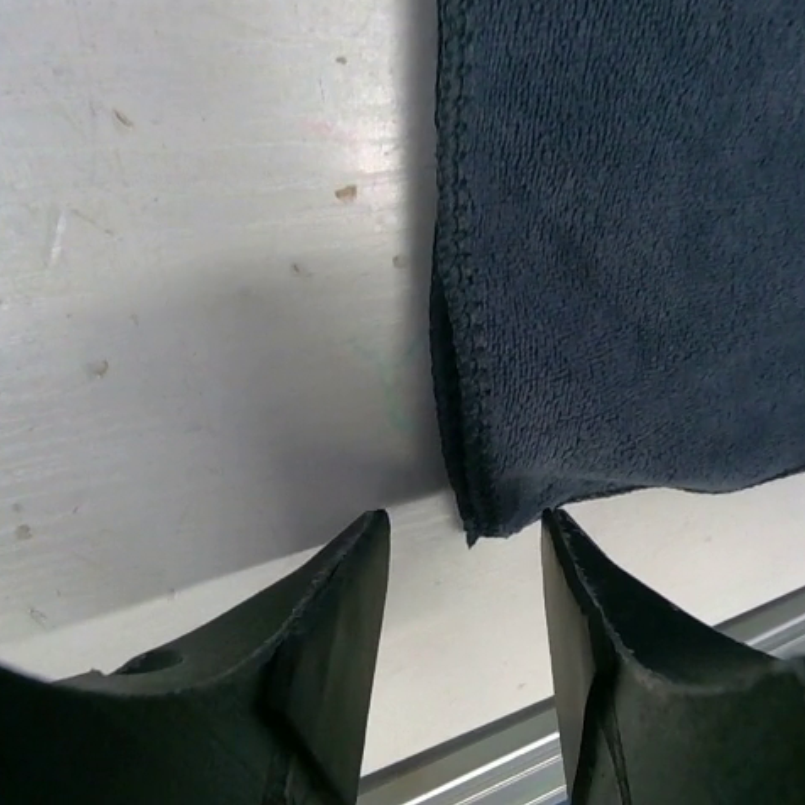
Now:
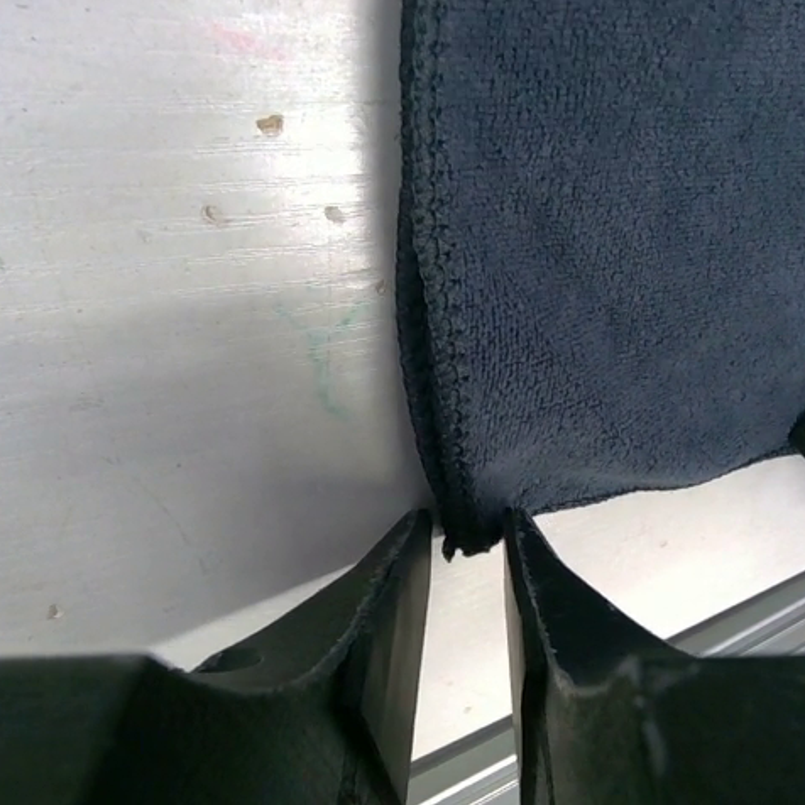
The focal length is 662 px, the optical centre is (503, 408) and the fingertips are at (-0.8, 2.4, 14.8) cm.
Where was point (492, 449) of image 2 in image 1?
[512, 457]
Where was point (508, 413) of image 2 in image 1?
[528, 425]
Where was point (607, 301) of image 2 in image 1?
[634, 319]
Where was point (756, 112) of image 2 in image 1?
[777, 139]
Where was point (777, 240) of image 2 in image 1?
[802, 257]
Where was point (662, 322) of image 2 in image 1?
[689, 337]
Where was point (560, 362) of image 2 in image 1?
[578, 379]
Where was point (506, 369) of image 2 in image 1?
[526, 384]
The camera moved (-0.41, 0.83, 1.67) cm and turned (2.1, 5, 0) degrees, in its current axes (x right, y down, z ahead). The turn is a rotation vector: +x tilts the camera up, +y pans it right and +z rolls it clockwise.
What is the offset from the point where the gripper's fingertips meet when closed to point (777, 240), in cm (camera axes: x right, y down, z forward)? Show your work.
In image 1: (802, 257)
Lens distortion: small
Without the rotation = (802, 257) rotated by (-2.1, -5, 0) degrees = (733, 287)
Disparity in y = 287 - 240 = 47 px
Pixels from centre = 287 - 408 = -121 px
Depth = (focal length × move down - pixels from centre × move ahead) / disparity = (662 × 0.83 - (-121) × 1.67) / 47 = (549.46 - (-202.07)) / 47 = 751.53 / 47 = 16.0 cm
Right of the camera = (x - centre x) × depth / focal length = (777 - 503) × 16.0 / 662 = 6.6 cm
Down from the camera = (y - centre y) × depth / focal length = (240 - 408) × 16.0 / 662 = -4.1 cm
From the fingertips = (right, down, depth) - fingertips = (6.6, -4.1, 16.0) - (-0.8, 2.4, 14.8) = (7.4, -6.5, 1.2) cm
Would closing now pinch that exact spot? no
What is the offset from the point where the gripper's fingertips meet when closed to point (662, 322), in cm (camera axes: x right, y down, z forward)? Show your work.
In image 1: (689, 337)
Lens distortion: small
Without the rotation = (689, 337) rotated by (-2.1, -5, 0) degrees = (628, 363)
Disparity in y = 363 - 322 = 41 px
Pixels from centre = 363 - 408 = -45 px
Depth = (focal length × move down - pixels from centre × move ahead) / disparity = (662 × 0.83 - (-45) × 1.67) / 41 = (549.46 - (-75.15)) / 41 = 624.61 / 41 = 15.2 cm
Right of the camera = (x - centre x) × depth / focal length = (662 - 503) × 15.2 / 662 = 3.7 cm
Down from the camera = (y - centre y) × depth / focal length = (322 - 408) × 15.2 / 662 = -2.0 cm
From the fingertips = (right, down, depth) - fingertips = (3.7, -2.0, 15.2) - (-0.8, 2.4, 14.8) = (4.5, -4.4, 0.4) cm
Would closing now pinch that exact spot? no
